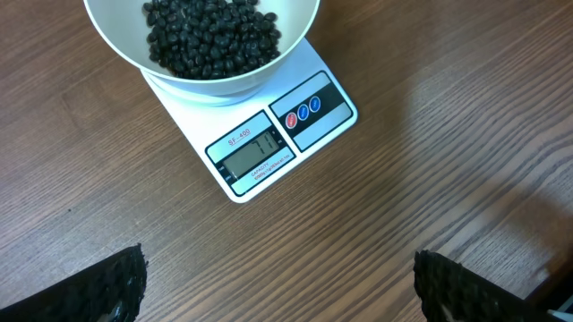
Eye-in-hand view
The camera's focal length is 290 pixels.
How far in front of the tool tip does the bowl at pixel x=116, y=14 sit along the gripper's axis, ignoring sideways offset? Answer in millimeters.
174 millimeters.
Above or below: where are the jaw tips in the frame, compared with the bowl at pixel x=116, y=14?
Below.
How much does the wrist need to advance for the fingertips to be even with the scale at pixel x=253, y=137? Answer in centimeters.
18.3 centimeters.
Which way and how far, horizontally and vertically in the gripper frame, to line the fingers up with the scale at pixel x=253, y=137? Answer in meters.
Left by 0.031 meters / down by 0.027 meters.
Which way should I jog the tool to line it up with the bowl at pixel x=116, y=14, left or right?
Left.
